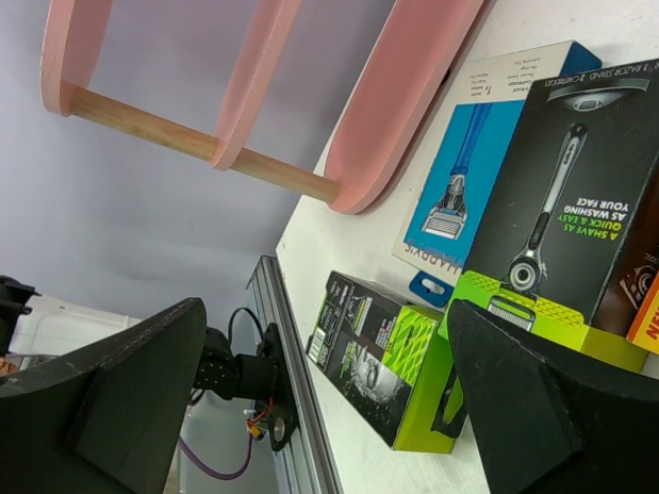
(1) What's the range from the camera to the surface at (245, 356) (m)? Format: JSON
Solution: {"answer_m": 0.607}
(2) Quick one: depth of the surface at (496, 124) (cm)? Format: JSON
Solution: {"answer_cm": 32.4}
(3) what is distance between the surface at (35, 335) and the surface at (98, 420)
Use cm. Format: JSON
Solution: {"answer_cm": 49.2}
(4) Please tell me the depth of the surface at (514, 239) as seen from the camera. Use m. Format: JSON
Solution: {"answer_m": 0.255}
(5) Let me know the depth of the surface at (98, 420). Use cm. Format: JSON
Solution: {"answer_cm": 8.1}
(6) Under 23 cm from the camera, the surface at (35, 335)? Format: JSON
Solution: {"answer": false}
